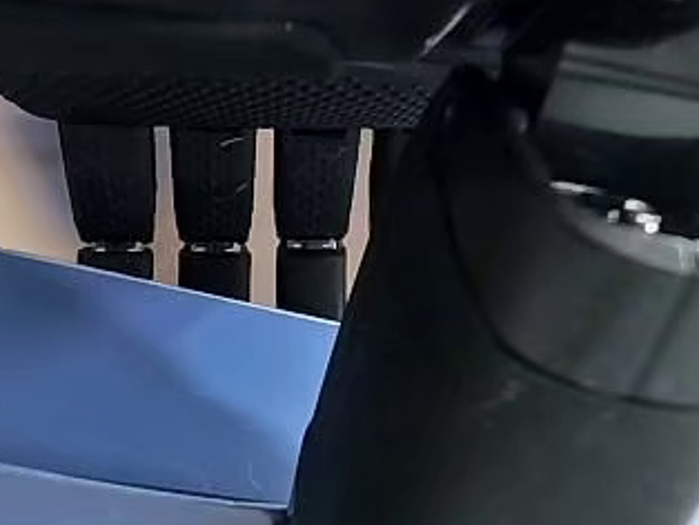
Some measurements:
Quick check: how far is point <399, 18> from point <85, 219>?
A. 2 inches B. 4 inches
B

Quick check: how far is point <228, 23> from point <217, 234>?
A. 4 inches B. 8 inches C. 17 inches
A

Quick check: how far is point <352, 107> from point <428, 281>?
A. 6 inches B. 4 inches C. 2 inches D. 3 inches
C

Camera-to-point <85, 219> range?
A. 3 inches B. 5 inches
B

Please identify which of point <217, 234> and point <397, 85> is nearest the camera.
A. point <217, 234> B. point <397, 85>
B

